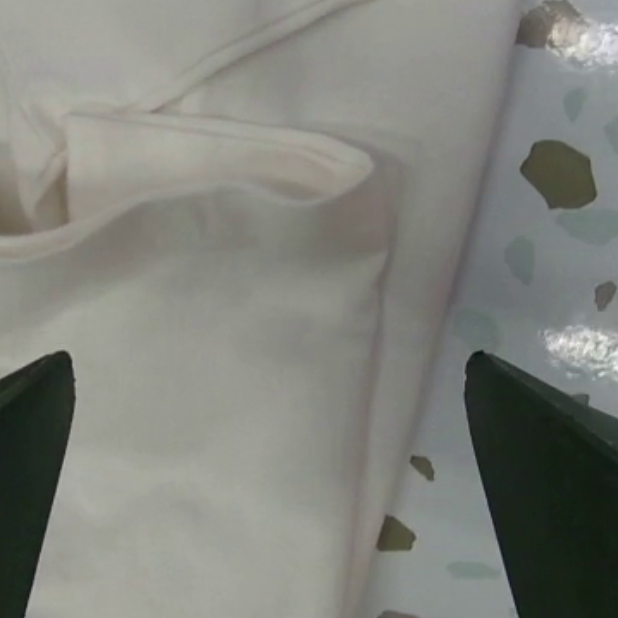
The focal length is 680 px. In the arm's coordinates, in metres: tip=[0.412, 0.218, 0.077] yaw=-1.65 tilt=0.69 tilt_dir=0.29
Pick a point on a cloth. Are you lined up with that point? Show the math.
Cloth: at (234, 252)
Where the gripper would land if it went straight down: (328, 298)
Error right in the image ≈ -0.030 m
Error up in the image ≈ 0.013 m
Image right, in the arm's axes = (cos(yaw), sin(yaw)) = (cos(-1.65), sin(-1.65)) = (-0.079, -0.997)
Image up, in the arm's axes = (-sin(yaw), cos(yaw)) = (0.997, -0.079)
Move = error right × image right + error up × image up = -0.030 × (-0.079, -0.997) + 0.013 × (0.997, -0.079) = (0.015, 0.029) m
Goal = tip + move = (0.412, 0.218) + (0.015, 0.029) = (0.427, 0.247) m
Distance to move = √(0.015² + 0.029²) = 0.033 m
Lined up (within 0.02 m)? 0.033 ≥ 0.02, so no
